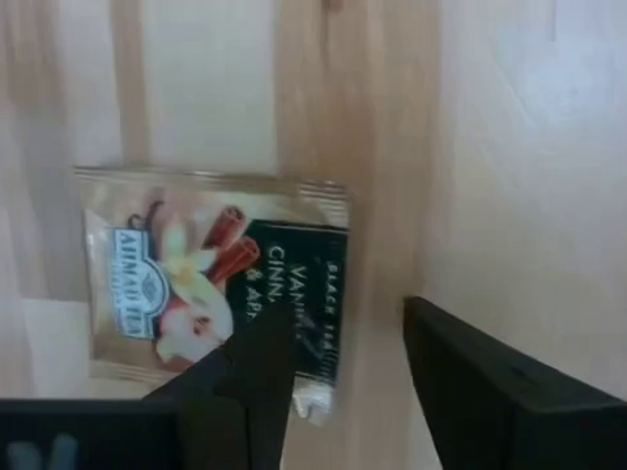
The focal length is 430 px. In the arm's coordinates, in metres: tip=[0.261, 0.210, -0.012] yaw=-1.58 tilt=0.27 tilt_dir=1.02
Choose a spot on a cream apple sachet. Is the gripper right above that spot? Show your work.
Cream apple sachet: at (213, 246)
Where the gripper would land: (350, 309)
Gap right in the picture ~ -0.035 m
Gap up in the picture ~ 0.015 m
Picture right, in the arm's axes = (cos(yaw), sin(yaw)) = (cos(-1.58), sin(-1.58)) = (-0.009, -1.000)
Picture up, in the arm's axes = (-sin(yaw), cos(yaw)) = (1.000, -0.009)
Move = gap right * picture right + gap up * picture up = -0.035 * (-0.009, -1.000) + 0.015 * (1.000, -0.009) = (0.015, 0.035) m
New position = tip + move = (0.261, 0.210) + (0.015, 0.035) = (0.276, 0.245) m
Distance to move = sqrt(0.015**2 + 0.035**2) = 0.038 m
Lined up (within 0.02 m)? 0.038 >= 0.02, so no
